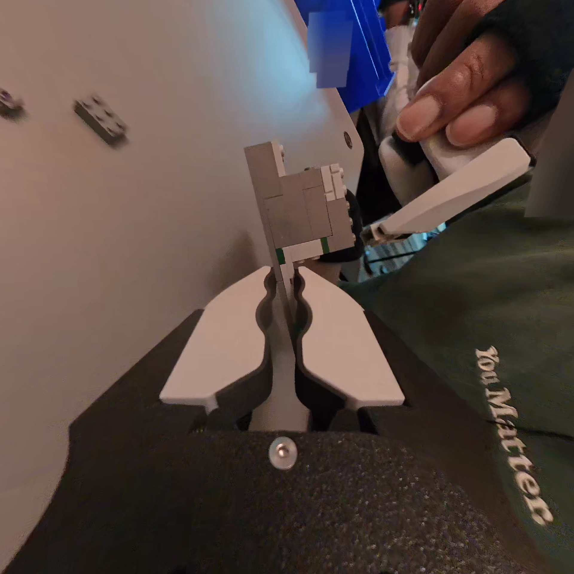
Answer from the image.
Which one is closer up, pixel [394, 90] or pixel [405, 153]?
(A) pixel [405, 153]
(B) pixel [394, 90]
A
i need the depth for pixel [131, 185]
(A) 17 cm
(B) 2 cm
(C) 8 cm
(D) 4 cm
A
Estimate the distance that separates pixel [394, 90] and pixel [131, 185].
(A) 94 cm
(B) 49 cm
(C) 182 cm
A
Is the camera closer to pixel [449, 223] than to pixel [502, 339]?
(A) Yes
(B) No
B
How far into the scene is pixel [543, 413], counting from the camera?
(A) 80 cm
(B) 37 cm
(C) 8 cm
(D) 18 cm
D
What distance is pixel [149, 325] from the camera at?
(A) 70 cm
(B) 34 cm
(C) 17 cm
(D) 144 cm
C
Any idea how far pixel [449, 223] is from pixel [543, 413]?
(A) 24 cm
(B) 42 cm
A
